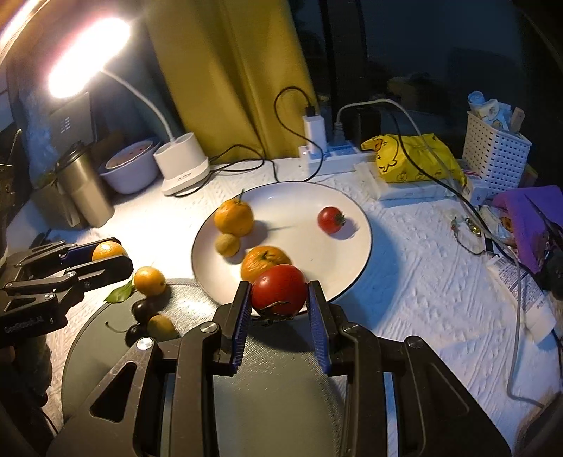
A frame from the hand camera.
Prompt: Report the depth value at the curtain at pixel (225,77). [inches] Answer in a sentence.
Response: The depth of the curtain at pixel (225,77) is 10.8in.

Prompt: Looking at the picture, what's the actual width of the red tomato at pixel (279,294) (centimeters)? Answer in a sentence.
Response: The width of the red tomato at pixel (279,294) is 2.9cm.

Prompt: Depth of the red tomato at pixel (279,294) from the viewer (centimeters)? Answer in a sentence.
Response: The distance from the camera to the red tomato at pixel (279,294) is 10.6cm.

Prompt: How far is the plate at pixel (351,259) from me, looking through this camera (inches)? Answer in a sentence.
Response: The plate at pixel (351,259) has a depth from the camera of 7.4in.

